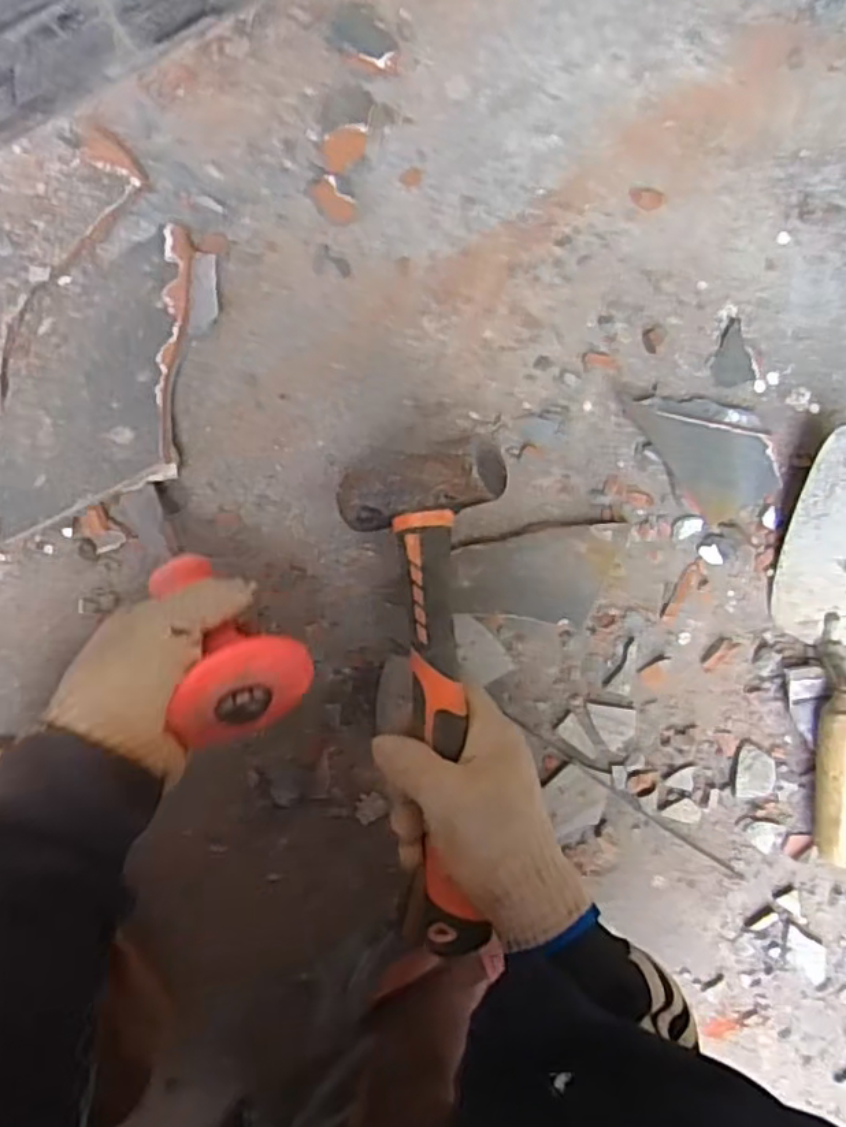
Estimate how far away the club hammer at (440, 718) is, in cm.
47.4
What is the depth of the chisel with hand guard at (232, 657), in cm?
45.6
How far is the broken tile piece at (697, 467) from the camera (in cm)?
55.8
